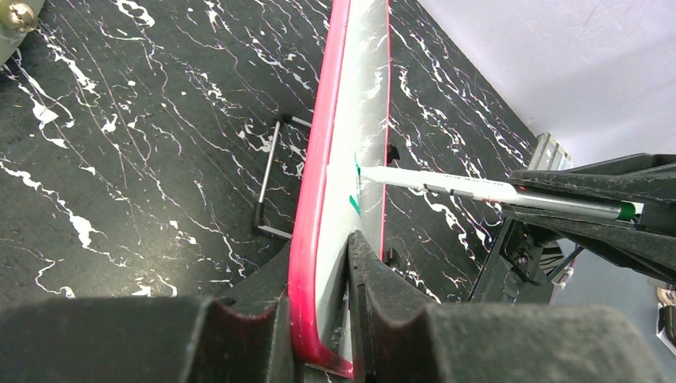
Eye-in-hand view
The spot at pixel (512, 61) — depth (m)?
0.688 meters

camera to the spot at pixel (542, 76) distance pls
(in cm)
67.4 centimeters

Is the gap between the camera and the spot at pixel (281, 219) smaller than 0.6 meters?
yes

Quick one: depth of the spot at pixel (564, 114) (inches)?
27.3 inches

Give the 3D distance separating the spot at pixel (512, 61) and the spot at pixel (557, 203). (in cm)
66.0 centimeters

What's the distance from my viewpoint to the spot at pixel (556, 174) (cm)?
15.0 centimeters

